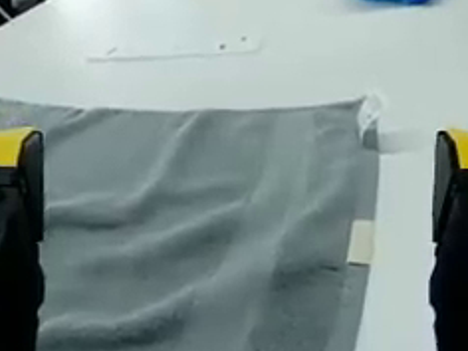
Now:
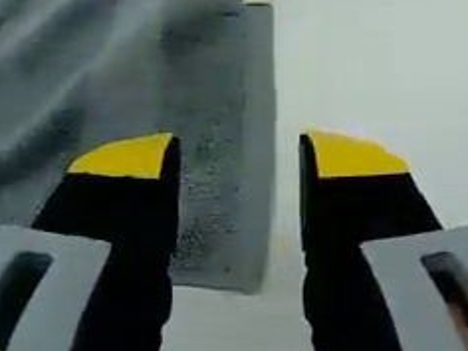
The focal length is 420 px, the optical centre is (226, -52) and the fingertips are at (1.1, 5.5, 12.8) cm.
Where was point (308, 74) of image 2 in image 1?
[389, 319]
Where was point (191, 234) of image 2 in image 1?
out of view
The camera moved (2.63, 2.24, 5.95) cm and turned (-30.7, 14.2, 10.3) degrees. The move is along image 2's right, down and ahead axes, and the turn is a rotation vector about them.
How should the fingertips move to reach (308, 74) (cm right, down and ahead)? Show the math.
Same point in image 1: (389, 319)
Lens distortion: too large to triangulate
Estimated depth ≈ 19.1 cm
Right of the camera ≈ 3.9 cm
Down from the camera ≈ 6.0 cm
From the fingertips = (right, down, depth) - fingertips = (3.9, 6.0, 19.1) - (1.1, 5.5, 12.8) = (2.8, 0.5, 6.3) cm
Between the fingers? no
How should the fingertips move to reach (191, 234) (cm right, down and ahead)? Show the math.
Same point in image 1: out of view, so can't triangulate
Estimated depth ≈ 15.0 cm
Right of the camera ≈ -1.5 cm
Down from the camera ≈ 12.4 cm
From the fingertips = (right, down, depth) - fingertips = (-1.5, 12.4, 15.0) - (1.1, 5.5, 12.8) = (-2.6, 6.9, 2.2) cm
Between the fingers? no
